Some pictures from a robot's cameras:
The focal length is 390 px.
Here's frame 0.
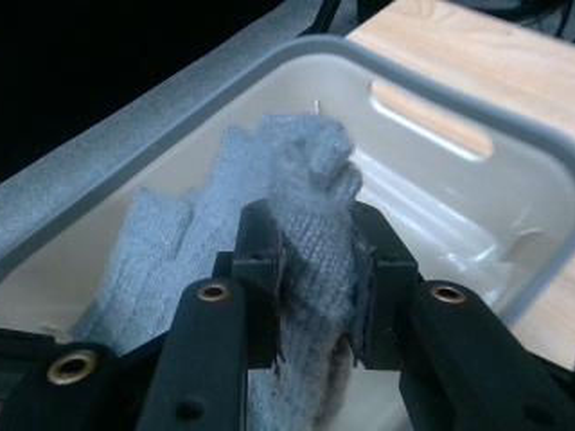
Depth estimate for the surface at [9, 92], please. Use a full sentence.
From the lens, the surface at [9, 92] is about 94.7 cm away.
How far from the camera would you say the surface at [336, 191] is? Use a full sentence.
From where the picture was taken, the surface at [336, 191] is about 10.4 cm away.
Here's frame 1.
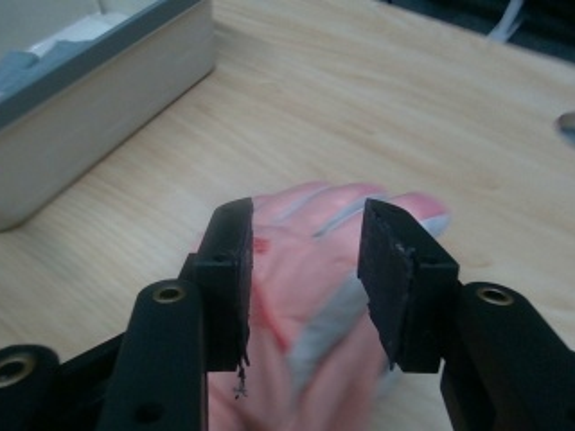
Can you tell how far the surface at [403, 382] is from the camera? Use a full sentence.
From where the picture was taken, the surface at [403, 382] is about 21.3 cm away.
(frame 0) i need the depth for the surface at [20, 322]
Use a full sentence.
The range from the camera to the surface at [20, 322] is 21.2 cm.
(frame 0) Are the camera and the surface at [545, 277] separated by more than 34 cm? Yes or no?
no
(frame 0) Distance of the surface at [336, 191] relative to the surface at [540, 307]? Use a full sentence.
distance from the surface at [540, 307] to the surface at [336, 191] is roughly 18.5 cm
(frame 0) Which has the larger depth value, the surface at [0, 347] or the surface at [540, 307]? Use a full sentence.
When the surface at [0, 347] and the surface at [540, 307] are compared by camera distance, the farther is the surface at [540, 307].
